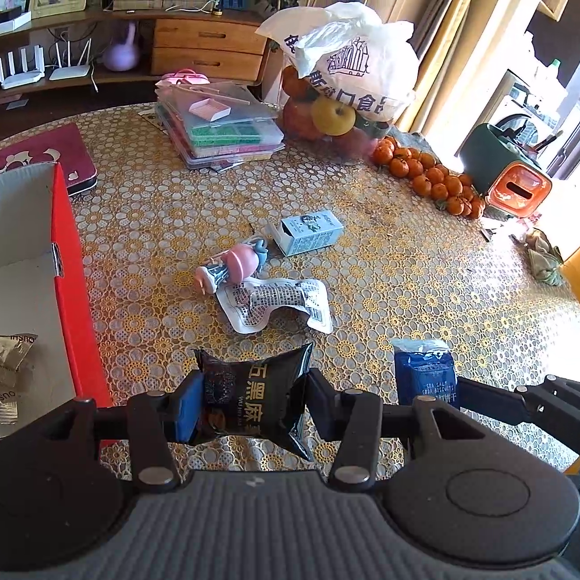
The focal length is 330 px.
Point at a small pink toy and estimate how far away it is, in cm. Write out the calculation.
Position in the image: (238, 263)
Endpoints: (195, 284), (266, 249)
Apparent size = sqrt((266 - 195)^2 + (284 - 249)^2) = 79 px
Actual size: about 7.3 cm
Depth = focal length * actual size / apparent size = 330 * 7.3 / 79 = 30.5 cm
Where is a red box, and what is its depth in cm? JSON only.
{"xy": [1, 238], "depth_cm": 24.5}
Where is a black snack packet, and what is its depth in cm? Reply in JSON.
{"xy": [248, 397], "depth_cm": 12.3}
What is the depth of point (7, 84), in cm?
112.8
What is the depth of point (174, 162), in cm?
42.0
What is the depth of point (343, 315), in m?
0.34
